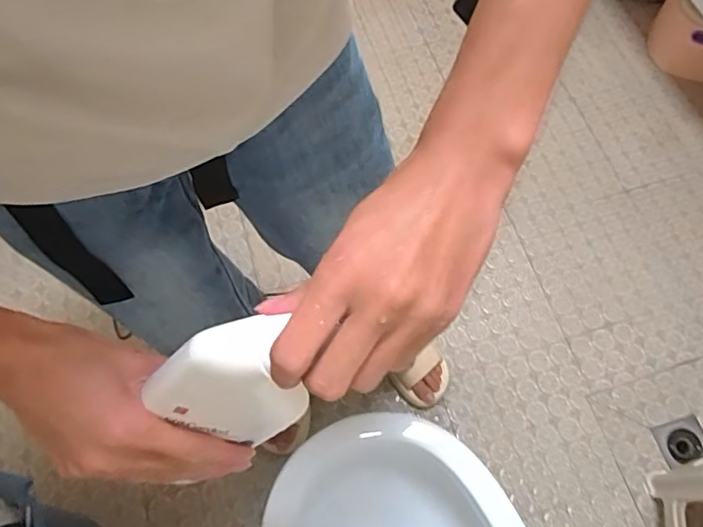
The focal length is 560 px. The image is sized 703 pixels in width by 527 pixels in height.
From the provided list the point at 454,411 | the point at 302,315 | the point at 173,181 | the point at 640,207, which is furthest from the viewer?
the point at 640,207

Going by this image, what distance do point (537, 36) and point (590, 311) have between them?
3.665ft

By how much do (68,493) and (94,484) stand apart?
45 millimetres

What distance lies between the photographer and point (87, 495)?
1100mm

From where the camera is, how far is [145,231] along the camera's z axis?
19.87 inches

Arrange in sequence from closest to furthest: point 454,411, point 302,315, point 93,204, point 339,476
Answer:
1. point 302,315
2. point 93,204
3. point 339,476
4. point 454,411

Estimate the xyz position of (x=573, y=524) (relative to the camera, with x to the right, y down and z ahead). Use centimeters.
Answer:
(43.0, 50.6, 105.3)

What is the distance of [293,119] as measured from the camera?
0.468 metres

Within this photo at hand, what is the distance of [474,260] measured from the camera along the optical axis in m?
0.270

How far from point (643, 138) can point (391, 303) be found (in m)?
1.476

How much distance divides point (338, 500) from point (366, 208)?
23.66 inches

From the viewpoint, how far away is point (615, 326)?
4.031 feet

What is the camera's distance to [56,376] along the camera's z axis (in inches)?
12.98

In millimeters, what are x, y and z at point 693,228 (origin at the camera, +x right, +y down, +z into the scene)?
(828, -85, 1318)

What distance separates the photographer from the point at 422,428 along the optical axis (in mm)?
750

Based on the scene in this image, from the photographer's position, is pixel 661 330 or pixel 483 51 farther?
pixel 661 330

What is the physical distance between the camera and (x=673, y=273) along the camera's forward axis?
127.6cm

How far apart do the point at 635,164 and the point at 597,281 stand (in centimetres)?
36.0

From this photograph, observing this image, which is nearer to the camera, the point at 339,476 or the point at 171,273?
the point at 171,273

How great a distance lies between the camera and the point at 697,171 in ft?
4.607

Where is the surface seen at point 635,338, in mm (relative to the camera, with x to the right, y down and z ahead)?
(634, 169, 1213)

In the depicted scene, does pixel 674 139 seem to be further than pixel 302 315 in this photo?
Yes

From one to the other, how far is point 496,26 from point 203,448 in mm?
287
